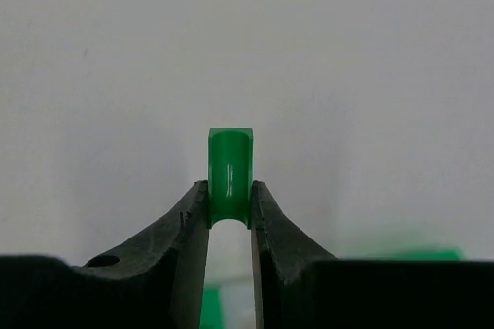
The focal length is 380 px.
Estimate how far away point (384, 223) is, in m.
0.384
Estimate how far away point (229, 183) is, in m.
0.135
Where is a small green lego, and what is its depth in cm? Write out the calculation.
Position in the image: (231, 171)
Endpoints: (208, 177), (252, 177)
Size in pixels = 252 - 208 = 44 px
Real size ≈ 1.6 cm
Depth = focal length × real size / size in pixels = 380 × 1.6 / 44 = 13.8 cm
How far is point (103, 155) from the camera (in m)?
0.313
